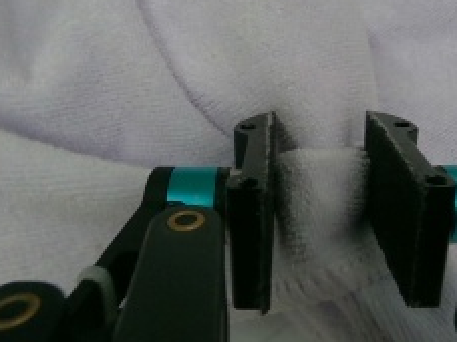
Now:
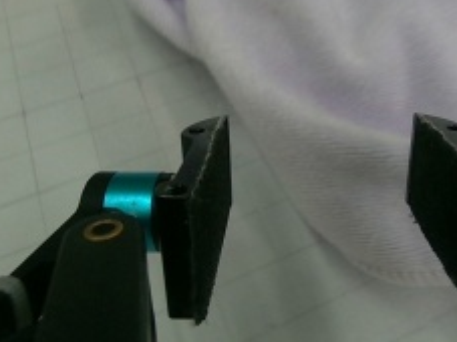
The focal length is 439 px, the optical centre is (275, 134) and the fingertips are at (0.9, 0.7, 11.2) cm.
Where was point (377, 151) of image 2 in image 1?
[55, 195]
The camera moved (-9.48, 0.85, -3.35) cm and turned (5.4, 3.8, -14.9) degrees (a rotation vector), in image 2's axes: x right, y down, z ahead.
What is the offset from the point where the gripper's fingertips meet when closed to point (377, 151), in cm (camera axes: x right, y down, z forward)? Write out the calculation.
In image 1: (55, 195)
Lens distortion: small
With the camera's turn undone = (55, 195) rotated by (-5.4, -3.8, 14.9) degrees = (0, 175)
Parallax in x = 0 − 377 = -377 px
Pixels from centre = 0 − 275 = -275 px
Depth = (focal length × move right − pixels from centre × move ahead) / parallax = (439 × (-9.48) − (-275) × (-3.35)) / (-377) = (-4161.72 − 921.25) / (-377) = -5082.97 / (-377) = 13.5 cm
Right of the camera = (x − centre x) × depth / focal length = (377 − 275) × 13.5 / 439 = 3.1 cm
Down from the camera = (y − centre y) × depth / focal length = (151 − 134) × 13.5 / 439 = 0.5 cm
Offset = (right, down, depth) − fingertips = (3.1, 0.5, 13.5) − (0.9, 0.7, 11.2) = (2.2, -0.2, 2.3) cm
Would closing now pinch that exact spot? no
